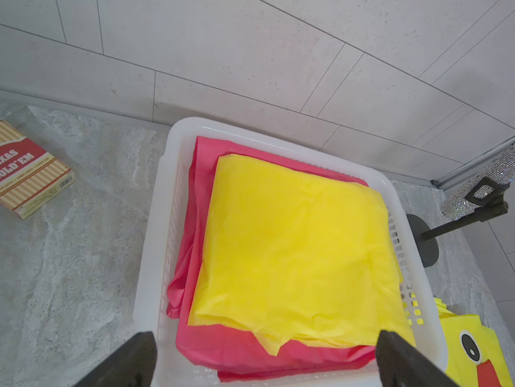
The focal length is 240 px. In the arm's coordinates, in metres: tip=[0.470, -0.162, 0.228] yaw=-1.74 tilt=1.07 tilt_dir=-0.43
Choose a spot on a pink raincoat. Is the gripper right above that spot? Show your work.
Pink raincoat: pixel (231, 353)
Spot straight below the gripper: (200, 346)
Gap right in the picture ≈ 0.027 m
Gap up in the picture ≈ -0.005 m
Picture right, in the arm's axes = (cos(yaw), sin(yaw)) = (cos(-1.74), sin(-1.74)) = (-0.168, -0.986)
Picture up, in the arm's axes = (-sin(yaw), cos(yaw)) = (0.986, -0.168)
Move = gap right × picture right + gap up × picture up = 0.027 × (-0.168, -0.986) + (-0.005) × (0.986, -0.168) = (-0.009, -0.026) m
New position = tip + move = (0.470, -0.162) + (-0.009, -0.026) = (0.461, -0.188) m
Distance to move = √((-0.009)² + (-0.026)²) = 0.028 m
Lined up (within 0.02 m)? 0.028 ≥ 0.02, so no
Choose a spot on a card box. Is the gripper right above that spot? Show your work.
Card box: pixel (5, 168)
Spot straight below the gripper: (200, 346)
Gap right in the picture ≈ -0.210 m
Gap up in the picture ≈ 0.149 m
Picture right, in the arm's axes = (cos(yaw), sin(yaw)) = (cos(-1.74), sin(-1.74)) = (-0.168, -0.986)
Picture up, in the arm's axes = (-sin(yaw), cos(yaw)) = (0.986, -0.168)
Move = gap right × picture right + gap up × picture up = -0.210 × (-0.168, -0.986) + 0.149 × (0.986, -0.168) = (0.182, 0.182) m
New position = tip + move = (0.470, -0.162) + (0.182, 0.182) = (0.652, 0.020) m
Distance to move = √(0.182² + 0.182²) = 0.257 m
Lined up (within 0.02 m)? 0.257 ≥ 0.02, so no
